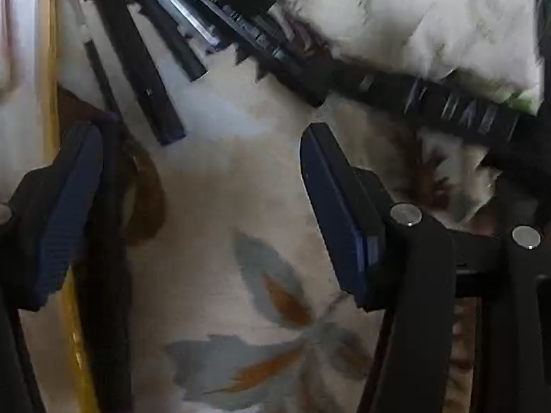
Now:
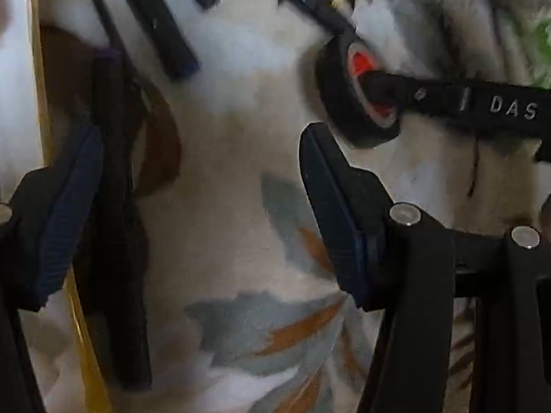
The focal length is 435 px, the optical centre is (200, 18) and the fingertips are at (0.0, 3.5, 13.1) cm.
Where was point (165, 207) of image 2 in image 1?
[148, 256]
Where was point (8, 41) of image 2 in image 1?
[18, 97]
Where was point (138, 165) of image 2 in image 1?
[127, 215]
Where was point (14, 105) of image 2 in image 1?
[19, 157]
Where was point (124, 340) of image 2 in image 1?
[106, 372]
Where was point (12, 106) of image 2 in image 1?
[18, 158]
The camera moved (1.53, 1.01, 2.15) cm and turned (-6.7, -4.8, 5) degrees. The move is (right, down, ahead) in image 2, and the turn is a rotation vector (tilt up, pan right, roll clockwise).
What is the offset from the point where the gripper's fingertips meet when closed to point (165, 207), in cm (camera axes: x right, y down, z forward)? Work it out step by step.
In image 1: (148, 256)
Lens distortion: large, but it has little effect on this depth
With the camera's turn undone = (148, 256) rotated by (6.7, 4.8, -5) degrees = (204, 195)
Shift in x = 204 − 165 = 39 px
Pixels from centre = 204 − 200 = 4 px
Depth = (focal length × move right − pixels from centre × move ahead) ÷ shift = (435 × 1.53 − 4 × 2.15) ÷ 39 = (665.55 − 8.6) ÷ 39 = 656.95 ÷ 39 = 16.8 cm
Right of the camera ≈ -1.5 cm
Down from the camera ≈ 7.9 cm
Offset = (right, down, depth) − fingertips = (-1.5, 7.9, 16.8) − (0.0, 3.5, 13.1) = (-1.5, 4.4, 3.7) cm
Between the fingers? no
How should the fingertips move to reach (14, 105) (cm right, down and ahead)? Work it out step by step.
In image 1: (19, 157)
Lens distortion: large, but it has little effect on this depth
With the camera's turn undone = (19, 157) rotated by (6.7, 4.8, -5) degrees = (75, 112)
Shift in x = 75 − 14 = 61 px
Pixels from centre = 75 − 200 = -125 px
Depth = (focal length × move right − pixels from centre × move ahead) ÷ shift = (435 × 1.53 − (-125) × 2.15) ÷ 61 = (665.55 − (-268.75)) ÷ 61 = 934.3 ÷ 61 = 15.3 cm
Right of the camera ≈ -7.1 cm
Down from the camera ≈ 3.3 cm
Offset = (right, down, depth) − fingertips = (-7.1, 3.3, 15.3) − (0.0, 3.5, 13.1) = (-7.1, -0.2, 2.2) cm
Between the fingers? no
